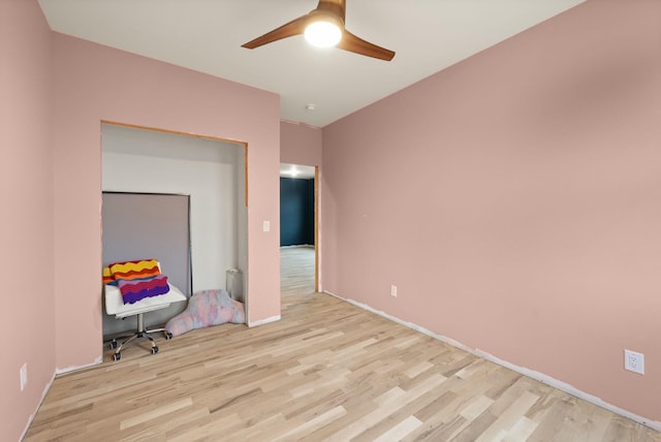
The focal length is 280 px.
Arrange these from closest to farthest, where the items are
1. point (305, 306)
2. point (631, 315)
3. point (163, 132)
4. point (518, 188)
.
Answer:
point (631, 315), point (518, 188), point (163, 132), point (305, 306)

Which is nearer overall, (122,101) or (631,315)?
(631,315)

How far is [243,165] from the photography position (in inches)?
135

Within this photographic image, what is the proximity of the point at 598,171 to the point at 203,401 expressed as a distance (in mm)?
3052

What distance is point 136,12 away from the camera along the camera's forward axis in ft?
6.63

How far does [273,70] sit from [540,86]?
7.61 ft

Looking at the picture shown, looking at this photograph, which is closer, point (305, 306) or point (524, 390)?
point (524, 390)

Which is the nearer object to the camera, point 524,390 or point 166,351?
point 524,390

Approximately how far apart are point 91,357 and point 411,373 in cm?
265

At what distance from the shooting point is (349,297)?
4.08 metres

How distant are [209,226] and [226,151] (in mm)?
992

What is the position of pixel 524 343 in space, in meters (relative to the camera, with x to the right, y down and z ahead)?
(1.54, 0.97, 2.24)

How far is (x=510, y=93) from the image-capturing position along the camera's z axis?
2291 millimetres

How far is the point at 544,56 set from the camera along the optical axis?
2086 millimetres

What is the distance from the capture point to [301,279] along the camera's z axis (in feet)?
17.9

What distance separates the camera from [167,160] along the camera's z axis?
3254 mm

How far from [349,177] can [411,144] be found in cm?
111

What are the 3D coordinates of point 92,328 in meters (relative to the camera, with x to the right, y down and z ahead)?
(-1.99, 0.90, 2.36)

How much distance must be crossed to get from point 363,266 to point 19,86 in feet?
11.3

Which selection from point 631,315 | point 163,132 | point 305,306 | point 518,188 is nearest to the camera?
point 631,315

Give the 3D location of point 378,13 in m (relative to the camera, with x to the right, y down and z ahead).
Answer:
(0.35, -1.49, 2.03)

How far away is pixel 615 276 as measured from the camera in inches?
71.4

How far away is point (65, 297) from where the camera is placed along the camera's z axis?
89.0 inches
